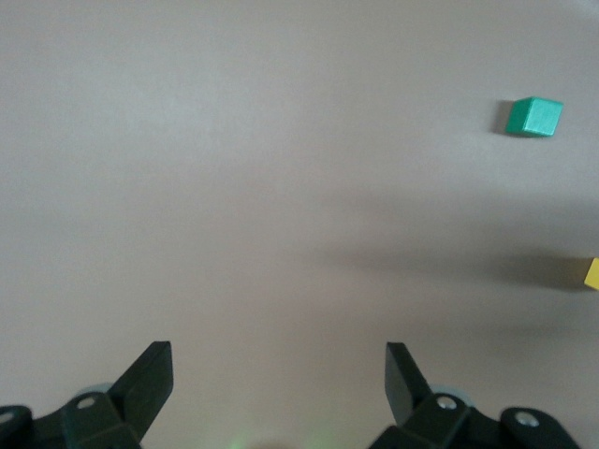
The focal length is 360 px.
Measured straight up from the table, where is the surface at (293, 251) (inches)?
0.0

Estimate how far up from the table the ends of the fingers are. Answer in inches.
18.0

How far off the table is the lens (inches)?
23.9

